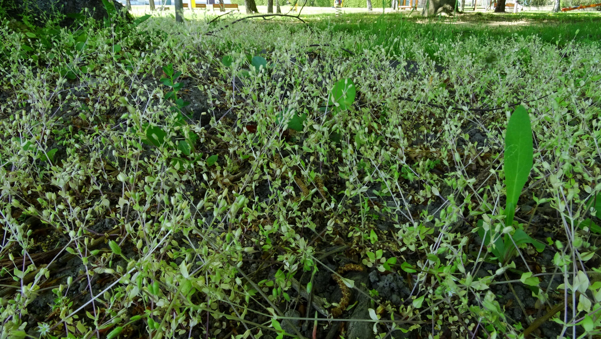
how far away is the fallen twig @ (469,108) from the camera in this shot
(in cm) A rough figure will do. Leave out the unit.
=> 38
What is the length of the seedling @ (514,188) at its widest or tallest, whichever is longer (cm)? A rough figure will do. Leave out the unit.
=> 9
